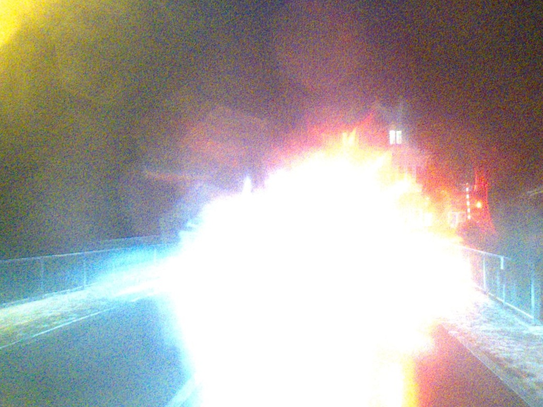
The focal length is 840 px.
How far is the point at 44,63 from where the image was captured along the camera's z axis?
26.5 m

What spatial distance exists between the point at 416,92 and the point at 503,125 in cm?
395

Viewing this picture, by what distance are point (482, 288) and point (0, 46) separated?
15.2 meters

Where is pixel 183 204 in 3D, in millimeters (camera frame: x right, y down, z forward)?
(-7715, 87, 75926)

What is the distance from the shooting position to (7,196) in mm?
27640

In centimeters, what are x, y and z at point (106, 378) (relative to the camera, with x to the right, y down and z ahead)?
(-173, 176, 904)

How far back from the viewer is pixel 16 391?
8643 mm

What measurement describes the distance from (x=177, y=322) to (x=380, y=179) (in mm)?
59283

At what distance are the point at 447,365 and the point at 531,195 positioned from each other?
2312 centimetres

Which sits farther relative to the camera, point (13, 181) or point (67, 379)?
point (13, 181)

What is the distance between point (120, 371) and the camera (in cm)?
948

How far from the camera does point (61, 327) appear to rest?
14.0 m

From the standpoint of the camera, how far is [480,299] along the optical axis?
17.1m

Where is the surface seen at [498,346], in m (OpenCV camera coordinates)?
(2.91, 1.76, 10.53)

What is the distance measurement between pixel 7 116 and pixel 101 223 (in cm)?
2168

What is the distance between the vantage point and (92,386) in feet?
27.7

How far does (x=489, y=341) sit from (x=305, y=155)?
63742mm

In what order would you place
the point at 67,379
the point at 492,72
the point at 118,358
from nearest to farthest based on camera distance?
the point at 67,379
the point at 118,358
the point at 492,72

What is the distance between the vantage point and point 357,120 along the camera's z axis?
241ft

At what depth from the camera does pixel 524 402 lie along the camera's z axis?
7243 mm

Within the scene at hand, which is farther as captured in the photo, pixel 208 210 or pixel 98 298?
pixel 208 210

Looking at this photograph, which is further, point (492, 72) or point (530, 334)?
point (492, 72)

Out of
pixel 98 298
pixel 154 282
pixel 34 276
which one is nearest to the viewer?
pixel 34 276
